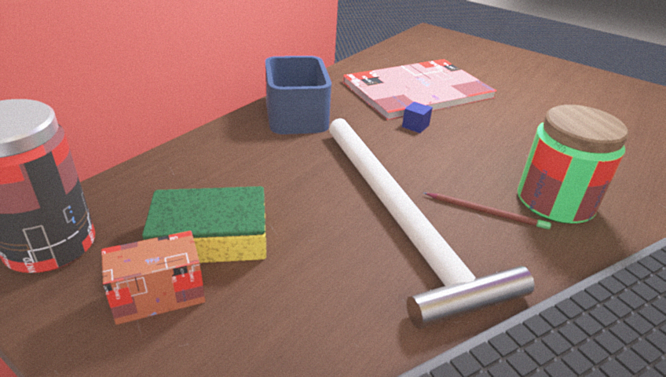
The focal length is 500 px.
what depth is the spot at <526, 93> at
Options: 79.3cm | 131.3cm
Answer: 79.3cm
what depth is the book at pixel <418, 86> at
Options: 21.3cm | 32.6cm | 76.3cm | 49.9cm
Answer: 76.3cm
what depth is the box at pixel <151, 276> at
Options: 18.2cm | 37.9cm
Answer: 37.9cm
what depth is the jar at pixel <572, 163> at
Options: 48.3cm | 24.2cm
Answer: 48.3cm
what depth is the spot at <36, 364> at
Options: 17.6cm | 36.2cm | 74.4cm | 152.7cm
Answer: 36.2cm
